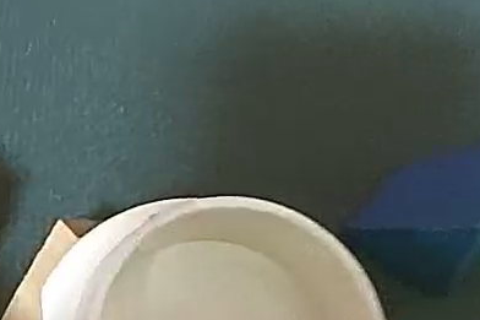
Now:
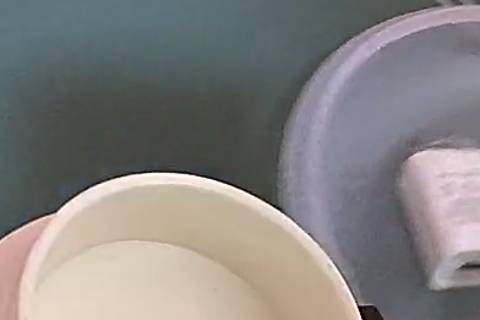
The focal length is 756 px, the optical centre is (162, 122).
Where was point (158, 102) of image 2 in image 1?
out of view
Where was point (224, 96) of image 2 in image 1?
out of view
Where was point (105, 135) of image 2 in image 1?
out of view
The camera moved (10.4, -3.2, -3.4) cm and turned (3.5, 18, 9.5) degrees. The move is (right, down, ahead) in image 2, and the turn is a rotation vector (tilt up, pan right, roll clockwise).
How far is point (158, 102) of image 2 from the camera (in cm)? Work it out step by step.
In image 1: out of view, so can't triangulate
Estimated depth ≈ 28.8 cm
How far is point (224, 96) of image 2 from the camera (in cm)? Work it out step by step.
In image 1: out of view, so can't triangulate
Estimated depth ≈ 29.3 cm
